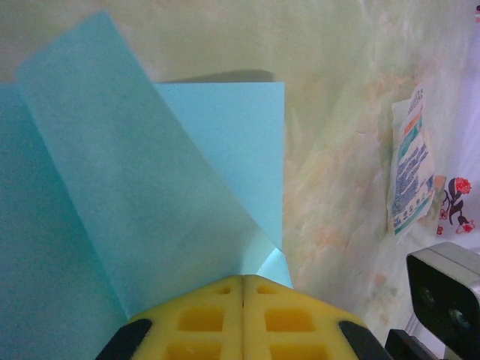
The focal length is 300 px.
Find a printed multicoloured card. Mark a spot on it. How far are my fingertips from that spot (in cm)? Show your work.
Where the fingertips would meet: at (243, 271), depth ~ 9.5 cm
Printed multicoloured card: at (412, 169), depth ~ 24.2 cm
Forward = object depth - fingertip depth = 24.2 - 9.5 = 14.7 cm
Right of the fingertips ~ 14.1 cm
Down from the fingertips ~ -3.9 cm
Straight-line distance = sqrt(forward**2 + right**2 + down**2) = sqrt(14.7**2 + 14.1**2 + (-3.9)**2) = 20.7 cm
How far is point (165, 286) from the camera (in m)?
0.074
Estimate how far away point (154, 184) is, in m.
0.067
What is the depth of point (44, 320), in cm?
5.6
